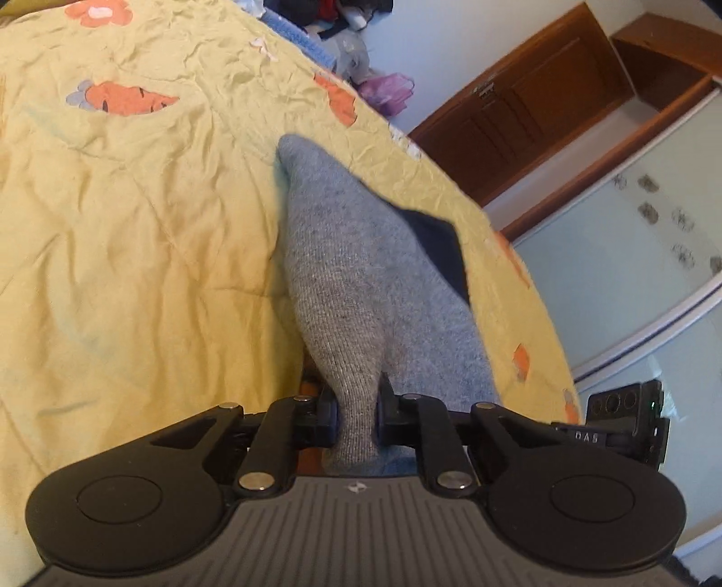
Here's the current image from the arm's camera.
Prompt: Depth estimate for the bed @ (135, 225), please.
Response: 5.9 inches

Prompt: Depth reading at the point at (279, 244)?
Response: 9.1 inches

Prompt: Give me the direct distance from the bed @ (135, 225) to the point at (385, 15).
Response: 91.5 inches

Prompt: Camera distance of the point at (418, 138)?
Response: 87.3 inches

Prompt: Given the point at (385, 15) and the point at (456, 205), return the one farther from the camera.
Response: the point at (385, 15)

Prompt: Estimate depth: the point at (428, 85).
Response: 77.3 inches

